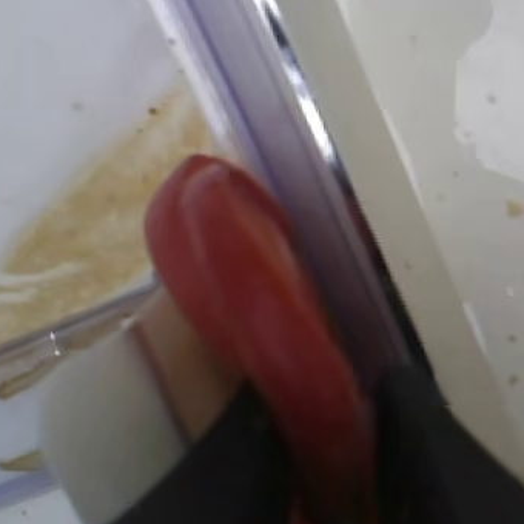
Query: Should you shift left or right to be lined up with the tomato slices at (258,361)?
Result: Left
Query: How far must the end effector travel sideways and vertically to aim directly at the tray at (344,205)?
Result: Right 0.2 cm; up 2.3 cm
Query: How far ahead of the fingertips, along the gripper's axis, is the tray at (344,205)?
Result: 4.1 cm
